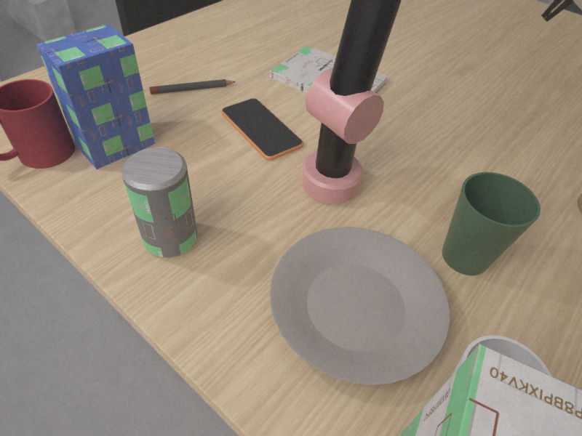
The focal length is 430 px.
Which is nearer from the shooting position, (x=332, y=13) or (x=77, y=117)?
(x=77, y=117)

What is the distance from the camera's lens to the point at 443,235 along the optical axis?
0.57 meters

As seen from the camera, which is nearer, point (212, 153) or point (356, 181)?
point (356, 181)

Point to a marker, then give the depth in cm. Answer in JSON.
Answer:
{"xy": [190, 86], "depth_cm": 75.1}

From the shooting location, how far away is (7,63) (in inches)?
88.29

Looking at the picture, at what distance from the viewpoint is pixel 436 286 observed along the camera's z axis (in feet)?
1.61

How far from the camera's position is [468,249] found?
1.628 ft

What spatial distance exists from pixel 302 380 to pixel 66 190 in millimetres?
402

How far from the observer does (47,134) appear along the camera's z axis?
0.58 meters

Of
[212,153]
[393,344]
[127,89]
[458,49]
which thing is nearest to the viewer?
[393,344]

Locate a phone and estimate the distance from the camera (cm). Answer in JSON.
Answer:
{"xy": [262, 128], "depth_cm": 68.7}

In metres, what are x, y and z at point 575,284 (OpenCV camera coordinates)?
(0.351, 0.082, 0.534)

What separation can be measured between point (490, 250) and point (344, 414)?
23.9cm

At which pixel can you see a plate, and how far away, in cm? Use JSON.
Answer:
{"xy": [359, 305], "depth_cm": 49.0}

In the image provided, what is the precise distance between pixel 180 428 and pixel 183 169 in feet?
3.07

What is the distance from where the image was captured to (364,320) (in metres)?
0.48

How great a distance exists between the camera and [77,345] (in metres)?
1.27

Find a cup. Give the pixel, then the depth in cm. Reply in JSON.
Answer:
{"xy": [481, 233], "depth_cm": 46.6}

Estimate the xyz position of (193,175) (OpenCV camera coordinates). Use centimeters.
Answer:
(-13.9, -6.1, 61.9)

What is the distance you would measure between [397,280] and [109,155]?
0.43m

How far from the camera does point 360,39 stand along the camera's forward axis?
44.9 cm
